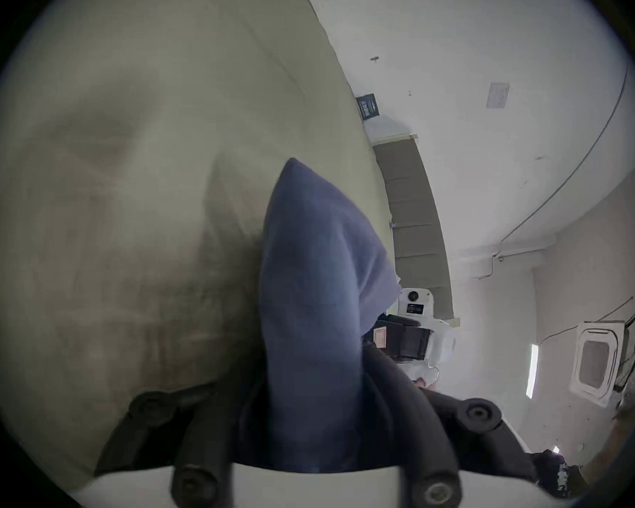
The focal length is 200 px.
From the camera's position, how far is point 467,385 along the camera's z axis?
340.6cm

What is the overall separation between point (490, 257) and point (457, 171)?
15.241ft

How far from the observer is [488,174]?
1399mm

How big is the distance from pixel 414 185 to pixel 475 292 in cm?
511.3

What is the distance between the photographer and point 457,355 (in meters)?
3.79

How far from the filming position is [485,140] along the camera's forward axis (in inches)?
41.16

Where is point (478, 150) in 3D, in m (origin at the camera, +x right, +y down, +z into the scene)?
(1.304, -0.827, 1.165)

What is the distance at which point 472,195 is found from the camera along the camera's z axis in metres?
1.76

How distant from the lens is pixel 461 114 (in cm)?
89.7

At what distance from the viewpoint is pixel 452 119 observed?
96.2 centimetres

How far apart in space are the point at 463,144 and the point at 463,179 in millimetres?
502

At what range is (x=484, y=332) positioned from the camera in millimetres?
3739

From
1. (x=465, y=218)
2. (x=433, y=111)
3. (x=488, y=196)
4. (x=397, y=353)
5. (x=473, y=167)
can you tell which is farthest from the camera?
(x=465, y=218)

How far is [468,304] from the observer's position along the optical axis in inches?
168.36

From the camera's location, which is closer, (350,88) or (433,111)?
(350,88)

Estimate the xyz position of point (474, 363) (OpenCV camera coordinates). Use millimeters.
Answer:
(3812, 2741, 3538)

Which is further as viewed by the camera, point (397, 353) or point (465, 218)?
point (465, 218)

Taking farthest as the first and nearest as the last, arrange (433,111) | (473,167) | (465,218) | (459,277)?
(459,277), (465,218), (473,167), (433,111)

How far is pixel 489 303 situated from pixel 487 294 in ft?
0.82

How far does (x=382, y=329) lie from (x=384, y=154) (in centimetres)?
124.0

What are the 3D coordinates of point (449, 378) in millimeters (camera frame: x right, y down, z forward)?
(3163, 3035, 3640)

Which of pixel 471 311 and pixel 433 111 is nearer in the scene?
pixel 433 111

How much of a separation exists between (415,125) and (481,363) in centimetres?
547.9
